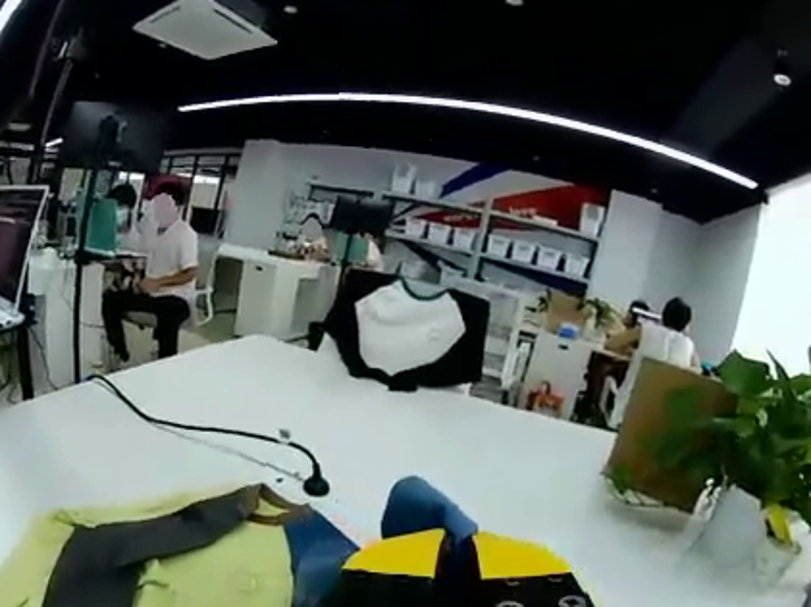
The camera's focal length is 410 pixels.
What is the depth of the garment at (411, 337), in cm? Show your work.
Real size ≈ 45.8 cm
Endpoints: (328, 317), (482, 354)
Size in the image = √((482 - 328)² + (354 - 317)²) = 158 px
Depth = focal length × real size / size in the image = 410 × 45.8 / 158 = 118.8 cm
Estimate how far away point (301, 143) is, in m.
5.24
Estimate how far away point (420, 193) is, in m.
5.17
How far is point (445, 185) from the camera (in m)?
5.17
